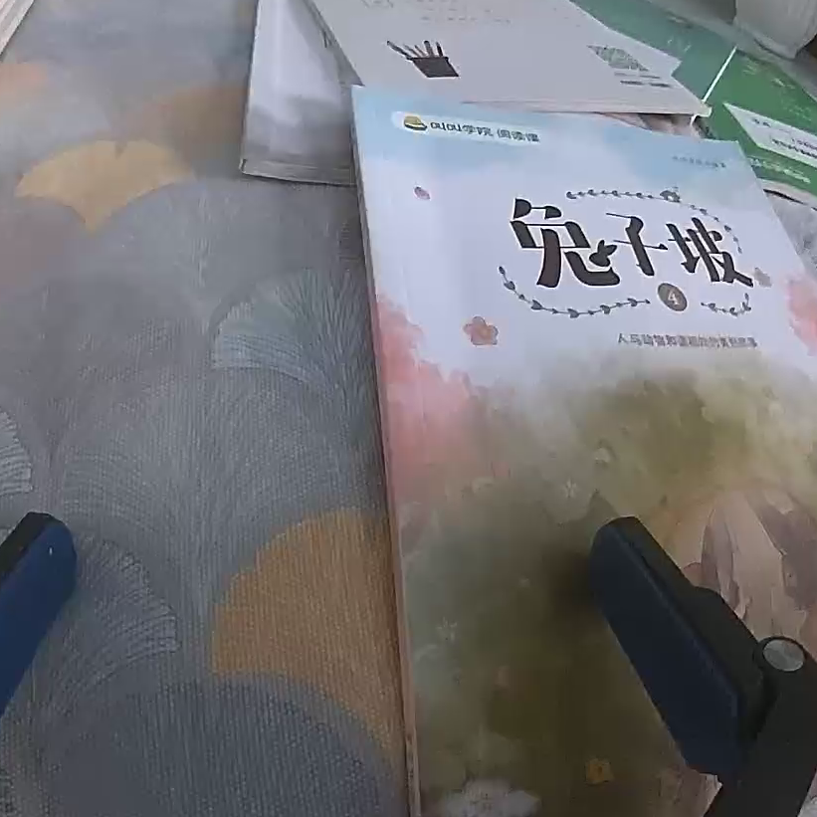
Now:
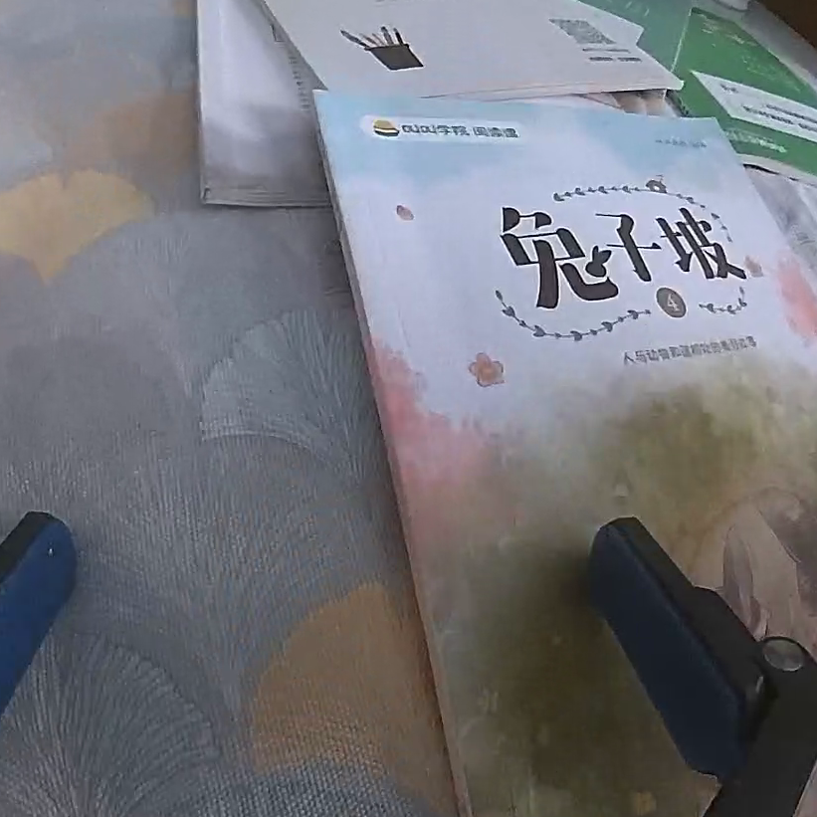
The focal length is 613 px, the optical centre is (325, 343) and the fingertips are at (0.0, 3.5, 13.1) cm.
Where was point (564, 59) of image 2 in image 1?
[596, 80]
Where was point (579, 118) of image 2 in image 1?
[601, 131]
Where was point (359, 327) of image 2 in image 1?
[367, 285]
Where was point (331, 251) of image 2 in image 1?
[351, 222]
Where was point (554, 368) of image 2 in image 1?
[548, 339]
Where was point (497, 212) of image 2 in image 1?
[509, 201]
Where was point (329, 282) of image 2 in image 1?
[346, 247]
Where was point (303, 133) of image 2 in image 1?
[339, 124]
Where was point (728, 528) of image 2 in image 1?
[712, 509]
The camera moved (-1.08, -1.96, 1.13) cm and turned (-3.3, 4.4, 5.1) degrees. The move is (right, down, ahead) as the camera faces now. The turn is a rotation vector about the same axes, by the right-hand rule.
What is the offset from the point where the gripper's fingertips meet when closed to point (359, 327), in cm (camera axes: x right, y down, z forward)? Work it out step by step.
Match in image 1: (367, 285)
Lens distortion: small
Corrected for the turn = (367, 285) rotated by (3.3, -4.4, -5.1) degrees = (313, 248)
Disparity in y = 248 - 327 = -79 px
Pixels from centre = 248 - 343 = -95 px
Depth = (focal length × move down - pixels from centre × move ahead) / disparity = (613 × (-1.96) - (-95) × 1.13) / (-79) = (-1201.48 - (-107.35)) / (-79) = -1094.13 / (-79) = 13.8 cm
Right of the camera = (x - centre x) × depth / focal length = (359 - 325) × 13.8 / 613 = 0.8 cm
Down from the camera = (y - centre y) × depth / focal length = (327 - 343) × 13.8 / 613 = -0.4 cm
From the fingertips = (right, down, depth) - fingertips = (0.8, -0.4, 13.8) - (0.0, 3.5, 13.1) = (0.8, -3.9, 0.7) cm
Between the fingers? no
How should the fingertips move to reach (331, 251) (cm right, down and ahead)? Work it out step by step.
Match in image 1: (351, 222)
Lens distortion: small
Corrected for the turn = (351, 222) rotated by (3.3, -4.4, -5.1) degrees = (291, 185)
Disparity in y = 185 - 251 = -66 px
Pixels from centre = 185 - 343 = -158 px
Depth = (focal length × move down - pixels from centre × move ahead) / disparity = (613 × (-1.96) - (-158) × 1.13) / (-66) = (-1201.48 - (-178.54)) / (-66) = -1022.94 / (-66) = 15.5 cm
Right of the camera = (x - centre x) × depth / focal length = (331 - 325) × 15.5 / 613 = 0.2 cm
Down from the camera = (y - centre y) × depth / focal length = (251 - 343) × 15.5 / 613 = -2.3 cm
From the fingertips = (right, down, depth) - fingertips = (0.2, -2.3, 15.5) - (0.0, 3.5, 13.1) = (0.2, -5.8, 2.4) cm
Between the fingers? no
